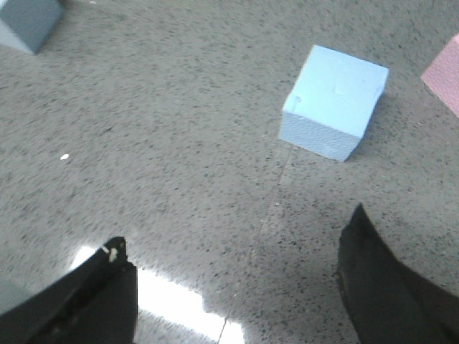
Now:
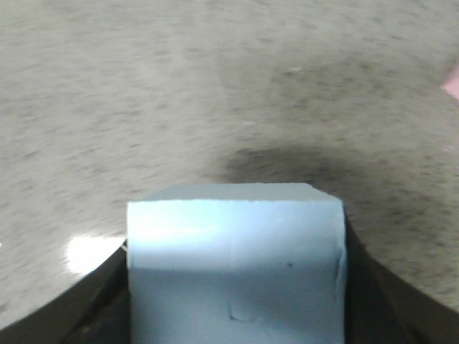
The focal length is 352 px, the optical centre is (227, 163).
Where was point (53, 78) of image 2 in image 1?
[189, 18]
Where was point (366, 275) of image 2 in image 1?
on the gripper
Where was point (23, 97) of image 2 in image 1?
[168, 23]
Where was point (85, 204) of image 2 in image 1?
[183, 86]
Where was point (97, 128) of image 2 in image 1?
[204, 48]
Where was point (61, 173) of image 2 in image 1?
[175, 66]
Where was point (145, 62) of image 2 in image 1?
[244, 22]
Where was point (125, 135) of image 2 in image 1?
[219, 56]
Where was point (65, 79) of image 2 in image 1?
[195, 20]
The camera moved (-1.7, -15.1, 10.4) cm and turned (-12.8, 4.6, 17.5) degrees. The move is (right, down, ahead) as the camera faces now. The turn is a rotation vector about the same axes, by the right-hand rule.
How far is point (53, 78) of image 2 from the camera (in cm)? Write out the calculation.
In image 1: (189, 18)
Lens distortion: small
Corrected for the turn = (189, 18) rotated by (12.8, -4.6, -17.5) degrees = (92, -61)
Disparity in y = -61 - 78 = -139 px
Pixels from centre = -61 - 163 = -224 px
Depth = (focal length × move down - pixels from centre × move ahead) / disparity = (352 × (-15.1) - (-224) × 10.4) / (-139) = (-5315.2 - (-2329.6)) / (-139) = -2985.6 / (-139) = 21.5 cm
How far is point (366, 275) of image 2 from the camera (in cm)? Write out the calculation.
In image 1: it moves with the camera, so can't triangulate
Depth by eye ≈ 8.5 cm
